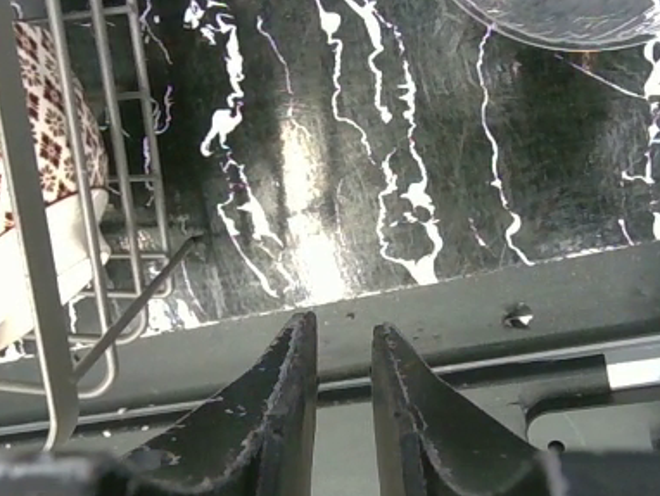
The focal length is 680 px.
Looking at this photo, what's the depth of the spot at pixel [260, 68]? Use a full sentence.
Seen from the camera, the spot at pixel [260, 68] lies at a depth of 25.3 centimetres.

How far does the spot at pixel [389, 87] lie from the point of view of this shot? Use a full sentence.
The spot at pixel [389, 87] lies at roughly 24.2 centimetres from the camera.

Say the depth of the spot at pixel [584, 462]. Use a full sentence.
In camera coordinates, the spot at pixel [584, 462] has a depth of 3.3 centimetres.

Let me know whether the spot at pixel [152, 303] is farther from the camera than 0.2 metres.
Yes

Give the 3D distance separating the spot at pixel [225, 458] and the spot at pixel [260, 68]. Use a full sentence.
The 3D distance between the spot at pixel [225, 458] and the spot at pixel [260, 68] comes to 19.9 centimetres.

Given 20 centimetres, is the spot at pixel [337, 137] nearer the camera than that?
No

